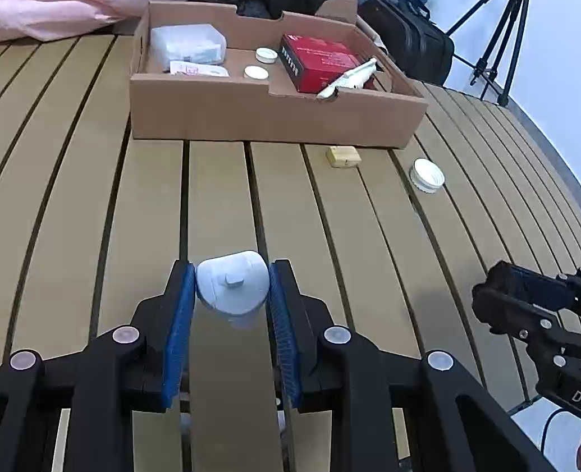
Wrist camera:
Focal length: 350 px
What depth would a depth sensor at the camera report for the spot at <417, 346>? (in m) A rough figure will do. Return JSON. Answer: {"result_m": 0.25}
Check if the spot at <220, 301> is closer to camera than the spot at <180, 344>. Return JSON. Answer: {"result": false}
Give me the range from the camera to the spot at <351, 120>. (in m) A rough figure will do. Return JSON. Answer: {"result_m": 0.33}
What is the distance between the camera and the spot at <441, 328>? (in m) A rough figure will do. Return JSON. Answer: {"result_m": 0.27}
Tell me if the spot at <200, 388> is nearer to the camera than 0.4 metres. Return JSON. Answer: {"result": true}
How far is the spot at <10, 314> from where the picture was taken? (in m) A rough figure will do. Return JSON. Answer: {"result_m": 0.17}
